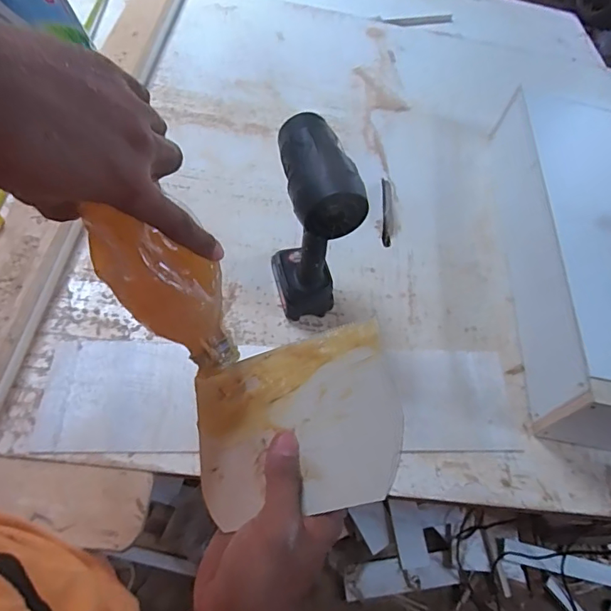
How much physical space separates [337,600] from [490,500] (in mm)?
836

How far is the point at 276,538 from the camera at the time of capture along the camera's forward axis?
27.6cm

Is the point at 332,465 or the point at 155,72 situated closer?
the point at 332,465

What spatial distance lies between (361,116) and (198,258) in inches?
31.83

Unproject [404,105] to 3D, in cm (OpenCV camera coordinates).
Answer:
(22.8, -45.8, 109.1)

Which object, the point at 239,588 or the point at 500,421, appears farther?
the point at 500,421

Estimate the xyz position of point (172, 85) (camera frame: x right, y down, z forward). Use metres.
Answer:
(-0.278, -0.462, 0.996)

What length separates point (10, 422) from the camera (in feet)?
1.902

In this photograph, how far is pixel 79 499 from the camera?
1.796ft

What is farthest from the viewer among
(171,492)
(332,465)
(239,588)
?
(171,492)

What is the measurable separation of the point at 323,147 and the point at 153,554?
1.110m

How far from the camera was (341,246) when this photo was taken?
0.805 metres

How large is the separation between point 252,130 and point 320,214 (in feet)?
1.615

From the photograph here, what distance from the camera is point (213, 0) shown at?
1188 millimetres

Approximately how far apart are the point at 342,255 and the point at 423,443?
0.326 m

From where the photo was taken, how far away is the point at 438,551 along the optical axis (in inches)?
50.43

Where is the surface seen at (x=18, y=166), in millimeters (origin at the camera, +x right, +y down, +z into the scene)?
(-135, -66, 225)

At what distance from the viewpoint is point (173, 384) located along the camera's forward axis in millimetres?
632

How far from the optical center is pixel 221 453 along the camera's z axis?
34.8 centimetres

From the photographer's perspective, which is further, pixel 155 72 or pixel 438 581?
pixel 438 581

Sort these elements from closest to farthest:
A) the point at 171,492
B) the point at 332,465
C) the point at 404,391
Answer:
1. the point at 332,465
2. the point at 404,391
3. the point at 171,492

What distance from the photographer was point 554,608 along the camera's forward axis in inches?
49.64

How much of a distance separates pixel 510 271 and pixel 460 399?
280 mm
